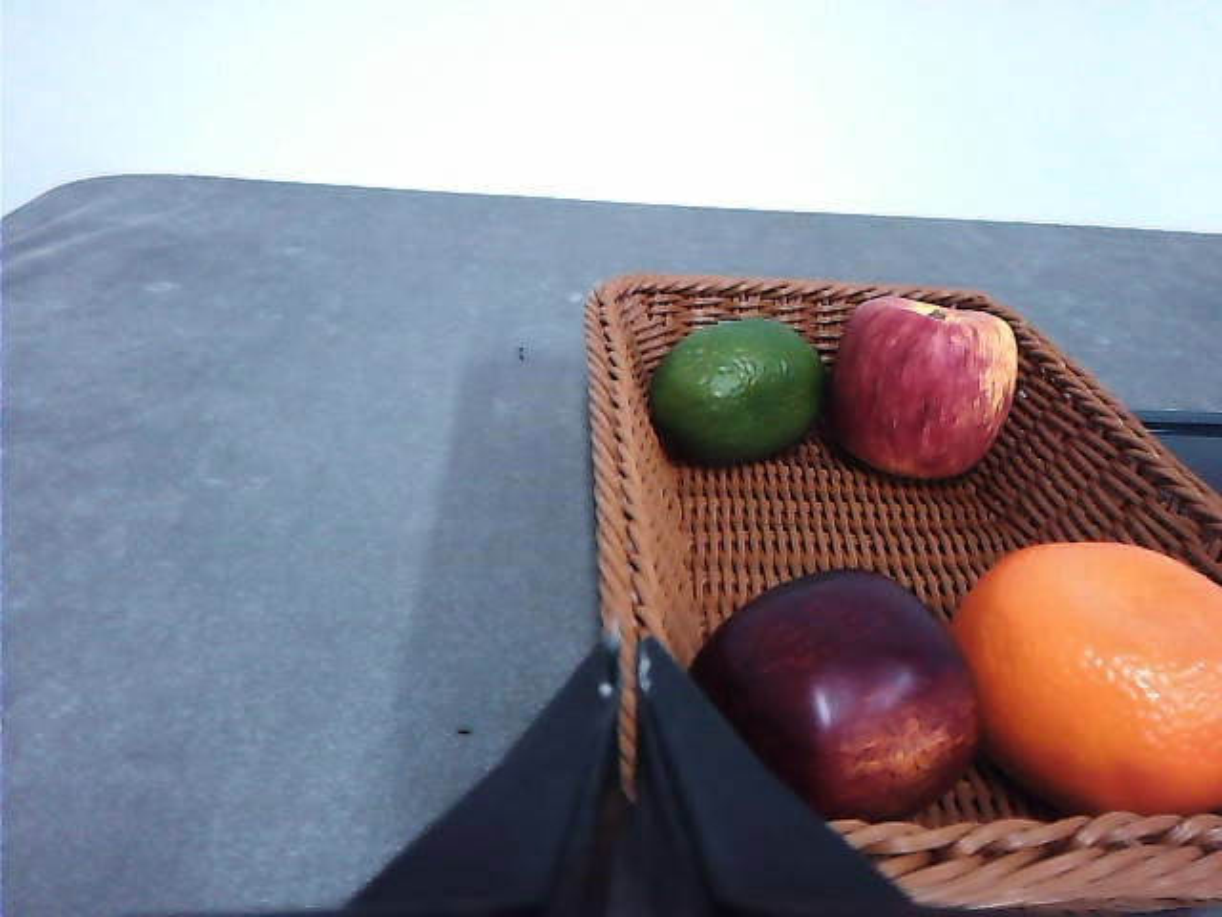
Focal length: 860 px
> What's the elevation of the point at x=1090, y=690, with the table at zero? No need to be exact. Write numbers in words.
sixty-one millimetres
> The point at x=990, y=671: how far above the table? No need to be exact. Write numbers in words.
fifty-two millimetres
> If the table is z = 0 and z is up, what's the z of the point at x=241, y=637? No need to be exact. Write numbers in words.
zero millimetres
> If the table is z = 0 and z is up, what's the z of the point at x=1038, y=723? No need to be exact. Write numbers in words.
fifty millimetres
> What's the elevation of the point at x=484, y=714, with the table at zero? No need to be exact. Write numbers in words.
zero millimetres
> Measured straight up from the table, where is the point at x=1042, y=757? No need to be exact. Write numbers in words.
forty-three millimetres
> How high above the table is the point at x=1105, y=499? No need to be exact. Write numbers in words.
forty-four millimetres
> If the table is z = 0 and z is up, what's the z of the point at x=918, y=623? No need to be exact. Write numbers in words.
seventy millimetres
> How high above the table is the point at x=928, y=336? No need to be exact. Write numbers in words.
seventy-eight millimetres
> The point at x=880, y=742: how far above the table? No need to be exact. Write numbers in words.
fifty-nine millimetres
